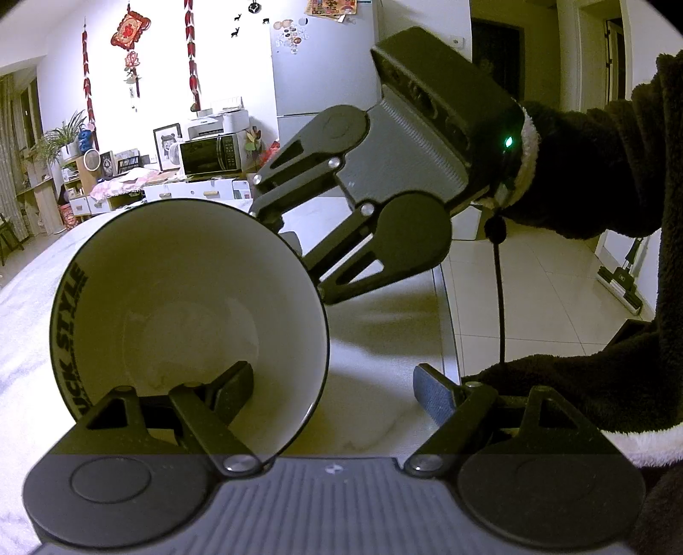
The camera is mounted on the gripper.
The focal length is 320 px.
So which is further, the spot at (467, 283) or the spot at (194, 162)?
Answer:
The spot at (194, 162).
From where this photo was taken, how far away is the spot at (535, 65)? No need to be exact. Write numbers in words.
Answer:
One hundred fifty-seven centimetres.
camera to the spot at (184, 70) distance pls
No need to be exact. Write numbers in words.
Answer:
One hundred seventy-four centimetres.
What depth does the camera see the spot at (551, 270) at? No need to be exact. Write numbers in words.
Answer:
One hundred sixty-five centimetres.
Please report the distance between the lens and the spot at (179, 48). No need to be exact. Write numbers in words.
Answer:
One hundred sixty-three centimetres.
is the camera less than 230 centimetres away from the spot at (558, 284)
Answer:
Yes.
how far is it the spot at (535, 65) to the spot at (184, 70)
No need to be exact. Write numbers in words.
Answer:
Two hundred sixty-seven centimetres.
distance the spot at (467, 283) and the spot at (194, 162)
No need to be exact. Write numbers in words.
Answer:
One hundred eighty-seven centimetres.
